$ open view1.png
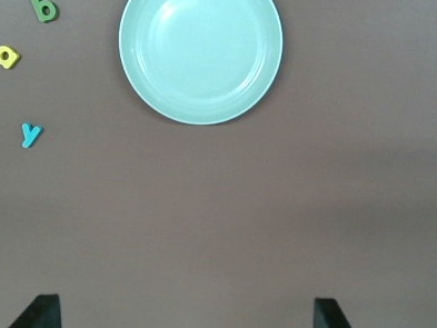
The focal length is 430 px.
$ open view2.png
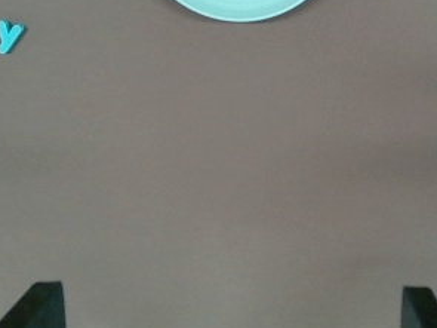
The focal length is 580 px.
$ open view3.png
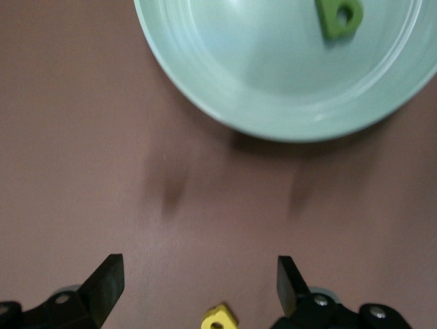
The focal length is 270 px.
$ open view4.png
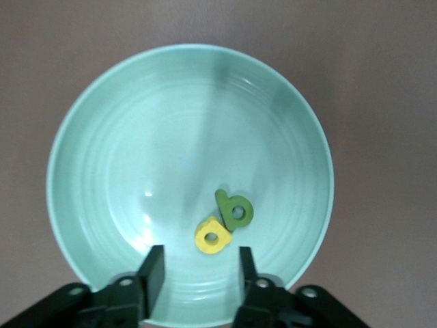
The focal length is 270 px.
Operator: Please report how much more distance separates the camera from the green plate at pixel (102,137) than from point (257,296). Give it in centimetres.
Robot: 8.2
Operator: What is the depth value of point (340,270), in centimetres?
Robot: 22.5
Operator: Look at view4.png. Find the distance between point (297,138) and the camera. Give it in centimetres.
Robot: 20.4
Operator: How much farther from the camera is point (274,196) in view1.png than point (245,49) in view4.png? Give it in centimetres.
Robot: 38.6
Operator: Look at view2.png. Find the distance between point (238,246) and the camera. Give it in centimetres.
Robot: 65.0
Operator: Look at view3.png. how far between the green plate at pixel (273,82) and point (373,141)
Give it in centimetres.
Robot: 8.4
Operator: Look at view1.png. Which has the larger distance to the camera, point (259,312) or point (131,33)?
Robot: point (259,312)
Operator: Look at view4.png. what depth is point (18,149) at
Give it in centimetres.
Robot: 19.5
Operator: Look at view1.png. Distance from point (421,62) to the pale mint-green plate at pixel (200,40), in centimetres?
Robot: 28.5
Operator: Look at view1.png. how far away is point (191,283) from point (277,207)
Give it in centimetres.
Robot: 16.9
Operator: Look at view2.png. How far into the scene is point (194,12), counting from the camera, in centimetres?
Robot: 55.0
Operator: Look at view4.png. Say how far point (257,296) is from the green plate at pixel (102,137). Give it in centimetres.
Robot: 14.9
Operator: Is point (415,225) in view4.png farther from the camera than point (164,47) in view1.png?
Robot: no
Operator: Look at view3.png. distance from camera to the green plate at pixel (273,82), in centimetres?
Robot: 17.7
